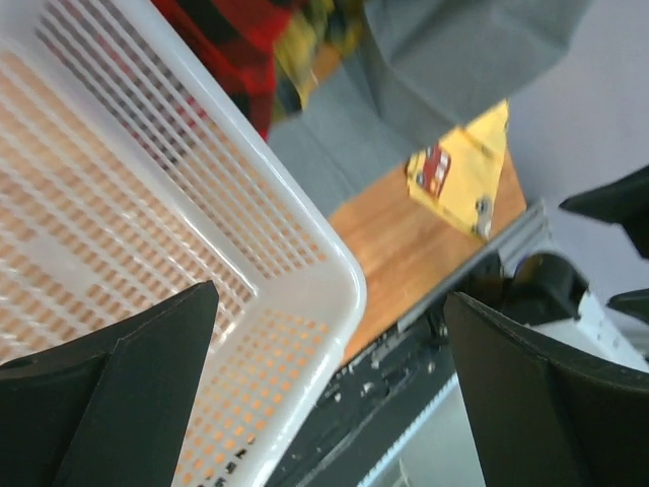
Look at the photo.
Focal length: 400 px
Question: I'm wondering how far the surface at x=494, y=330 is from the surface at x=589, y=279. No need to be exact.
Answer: 81 cm.

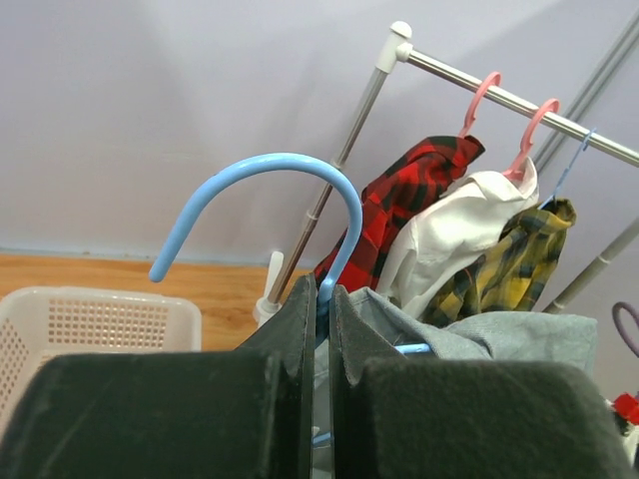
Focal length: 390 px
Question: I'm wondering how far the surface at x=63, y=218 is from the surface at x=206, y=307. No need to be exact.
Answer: 32 cm.

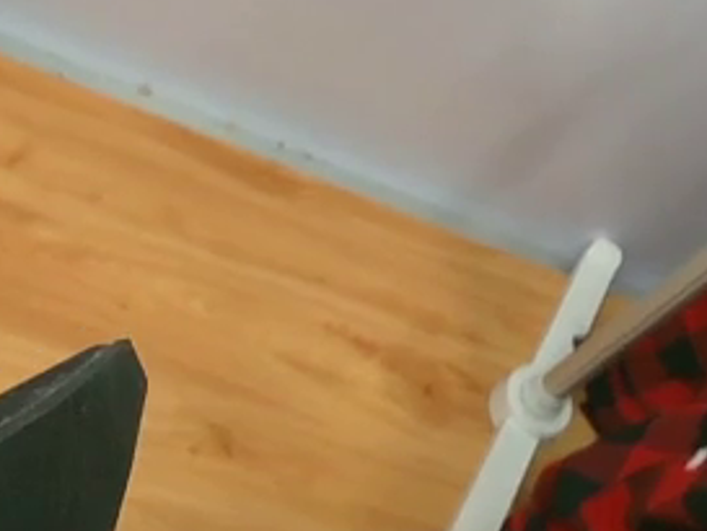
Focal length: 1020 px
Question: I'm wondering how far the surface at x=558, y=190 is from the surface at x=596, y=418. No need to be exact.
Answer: 19 cm.

